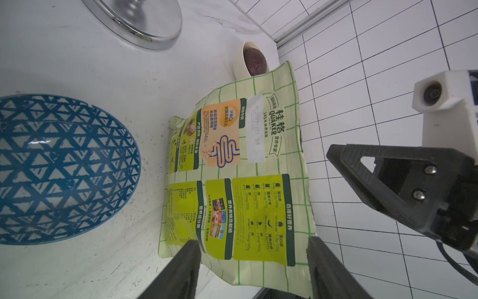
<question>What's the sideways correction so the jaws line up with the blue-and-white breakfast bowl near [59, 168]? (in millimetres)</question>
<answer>197 millimetres left</answer>
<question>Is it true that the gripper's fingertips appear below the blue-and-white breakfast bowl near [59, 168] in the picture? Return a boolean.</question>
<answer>true</answer>
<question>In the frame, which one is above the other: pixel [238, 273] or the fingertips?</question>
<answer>the fingertips</answer>
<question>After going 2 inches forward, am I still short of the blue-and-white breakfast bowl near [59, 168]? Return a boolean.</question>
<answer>true</answer>
